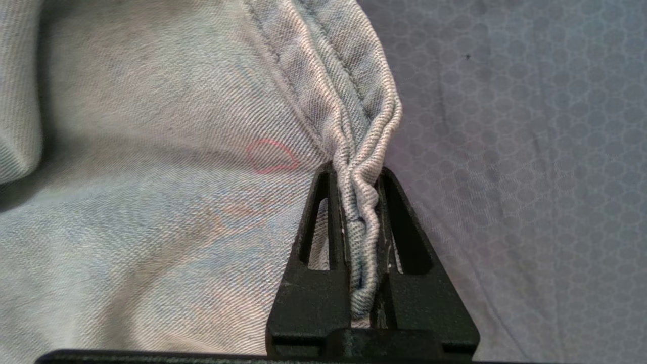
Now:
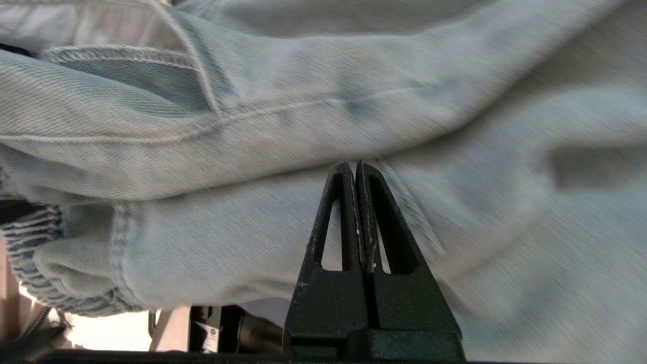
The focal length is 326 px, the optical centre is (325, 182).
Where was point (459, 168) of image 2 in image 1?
out of view
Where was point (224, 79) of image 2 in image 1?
out of view
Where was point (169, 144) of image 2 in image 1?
out of view
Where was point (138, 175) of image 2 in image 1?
out of view
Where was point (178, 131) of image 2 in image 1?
out of view
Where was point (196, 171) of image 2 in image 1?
out of view
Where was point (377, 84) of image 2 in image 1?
out of view
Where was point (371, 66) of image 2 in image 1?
out of view
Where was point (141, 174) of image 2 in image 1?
out of view
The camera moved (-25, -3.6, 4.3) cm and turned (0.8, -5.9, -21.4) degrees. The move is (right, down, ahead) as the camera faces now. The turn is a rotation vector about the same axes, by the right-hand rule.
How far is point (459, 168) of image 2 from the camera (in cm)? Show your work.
Match in image 1: out of view, so can't triangulate
Depth ≈ 16.0 cm
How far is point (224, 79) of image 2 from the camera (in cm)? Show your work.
Match in image 1: out of view, so can't triangulate
Depth ≈ 15.2 cm
